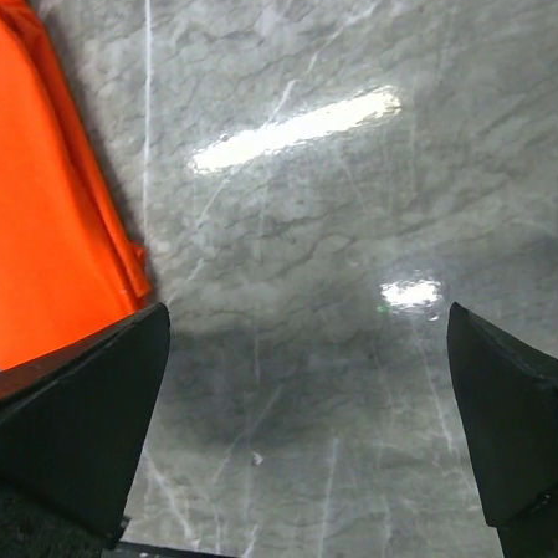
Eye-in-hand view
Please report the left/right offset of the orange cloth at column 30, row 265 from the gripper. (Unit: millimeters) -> Close to 169mm left.
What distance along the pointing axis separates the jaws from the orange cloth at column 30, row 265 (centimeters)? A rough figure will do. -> Roughly 10cm.
